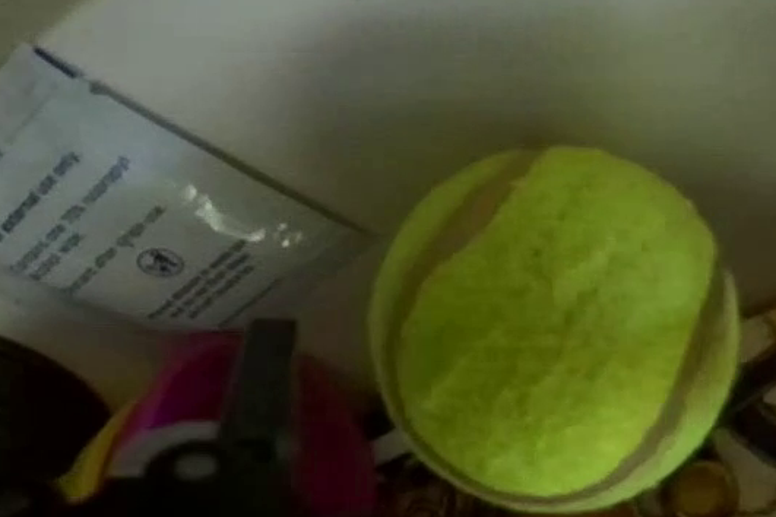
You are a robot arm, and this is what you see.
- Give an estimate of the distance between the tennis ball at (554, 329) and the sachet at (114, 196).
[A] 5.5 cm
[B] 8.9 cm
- B
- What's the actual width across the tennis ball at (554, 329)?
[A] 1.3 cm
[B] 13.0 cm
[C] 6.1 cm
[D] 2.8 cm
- C
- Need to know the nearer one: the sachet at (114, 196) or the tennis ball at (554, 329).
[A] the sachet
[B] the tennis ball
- B
